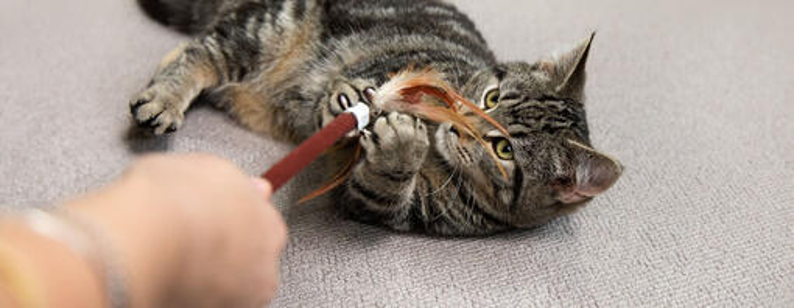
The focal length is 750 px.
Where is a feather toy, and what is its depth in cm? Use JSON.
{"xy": [388, 100], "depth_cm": 47.8}
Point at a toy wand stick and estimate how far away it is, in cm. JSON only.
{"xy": [316, 145], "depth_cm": 36.7}
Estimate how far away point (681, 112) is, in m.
0.69
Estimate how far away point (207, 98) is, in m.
0.62
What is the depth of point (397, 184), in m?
0.48
